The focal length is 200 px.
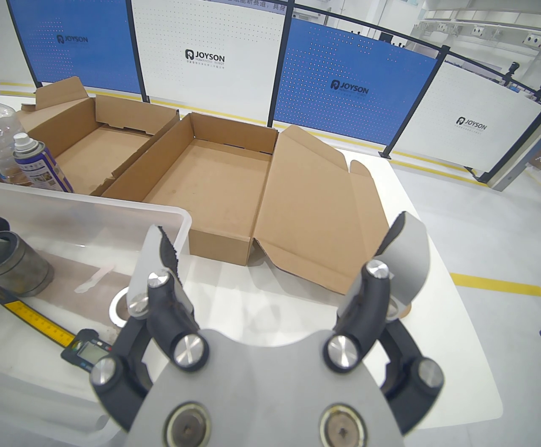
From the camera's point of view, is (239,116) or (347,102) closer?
(347,102)

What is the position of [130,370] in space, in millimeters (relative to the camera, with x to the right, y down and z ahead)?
(-47, 51, 63)

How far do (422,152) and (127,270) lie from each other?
3.024 metres

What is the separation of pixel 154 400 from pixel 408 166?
277.9 centimetres

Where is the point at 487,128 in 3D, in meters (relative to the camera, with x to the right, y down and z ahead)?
(2.380, -0.953, 2.036)

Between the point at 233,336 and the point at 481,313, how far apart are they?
1.641 metres

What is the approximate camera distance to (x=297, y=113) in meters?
2.257

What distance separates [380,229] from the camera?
392 millimetres

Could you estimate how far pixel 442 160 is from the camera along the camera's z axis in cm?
242.0

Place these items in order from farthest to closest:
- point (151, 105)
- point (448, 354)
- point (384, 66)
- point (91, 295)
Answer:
point (384, 66) → point (151, 105) → point (448, 354) → point (91, 295)

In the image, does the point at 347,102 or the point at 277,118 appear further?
the point at 277,118

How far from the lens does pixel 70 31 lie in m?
1.814

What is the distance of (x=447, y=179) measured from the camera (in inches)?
86.81

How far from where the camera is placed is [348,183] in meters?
0.465

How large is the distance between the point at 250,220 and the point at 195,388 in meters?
0.311

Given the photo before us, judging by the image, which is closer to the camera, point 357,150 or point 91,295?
point 91,295

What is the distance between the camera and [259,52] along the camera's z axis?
1894 millimetres

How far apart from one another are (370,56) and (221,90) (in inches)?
59.96

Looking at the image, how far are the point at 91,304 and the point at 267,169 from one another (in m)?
0.381

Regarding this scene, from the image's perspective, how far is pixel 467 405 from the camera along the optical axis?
219 millimetres

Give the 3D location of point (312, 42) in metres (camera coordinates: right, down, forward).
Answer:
(0.391, -1.590, 1.789)

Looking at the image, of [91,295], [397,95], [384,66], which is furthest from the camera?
[397,95]

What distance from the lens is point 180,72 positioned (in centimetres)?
208.2
